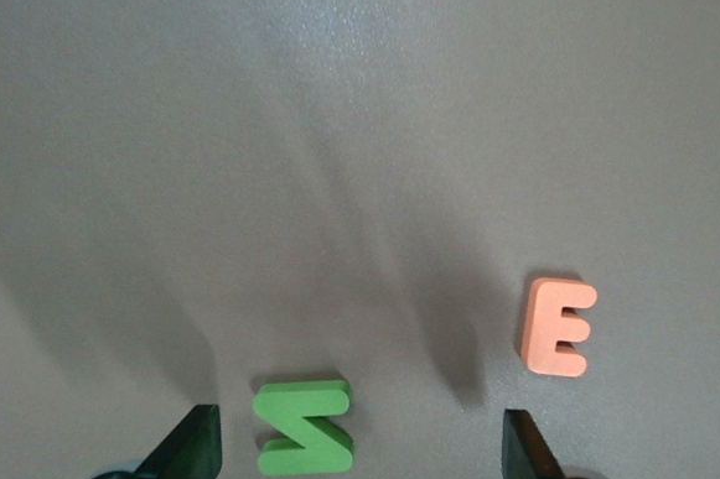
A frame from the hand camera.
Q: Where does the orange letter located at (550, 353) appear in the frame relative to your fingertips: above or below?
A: Above
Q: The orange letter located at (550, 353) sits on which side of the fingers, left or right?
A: Right
